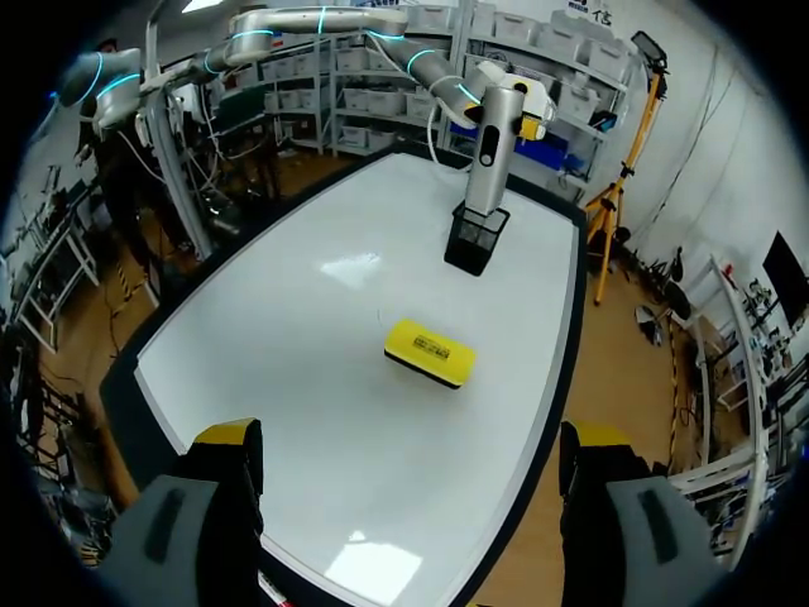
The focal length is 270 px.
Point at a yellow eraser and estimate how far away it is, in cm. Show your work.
Location: (413, 347)
Opposite edges: (389, 335), (471, 372)
Size in the image = √((471 − 389)² + (372 − 335)²) = 90 px
Real size ≈ 11.0 cm
Distance = focal length × real size / size in the image = 270 × 11.0 / 90 = 33.0 cm
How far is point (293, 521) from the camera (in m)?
0.203
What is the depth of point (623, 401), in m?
1.111
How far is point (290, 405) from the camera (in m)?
0.287
